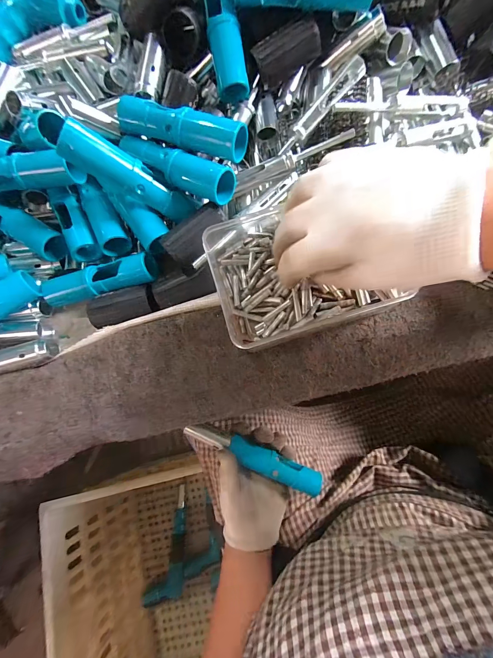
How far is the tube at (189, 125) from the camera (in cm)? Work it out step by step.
Edges: (116, 109), (247, 144)
Actual size: about 12.0 cm
Apparent size = sqrt((247 - 116)^2 + (144 - 109)^2) = 136 px
Focal length: about 290 px
Depth = focal length * actual size / apparent size = 290 * 12.0 / 136 = 25.6 cm
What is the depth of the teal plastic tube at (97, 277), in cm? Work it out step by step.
Edges: (42, 297), (153, 264)
Actual size: about 11.7 cm
Apparent size = sqrt((153 - 42)^2 + (297 - 264)^2) = 116 px
Depth = focal length * actual size / apparent size = 290 * 11.7 / 116 = 29.2 cm
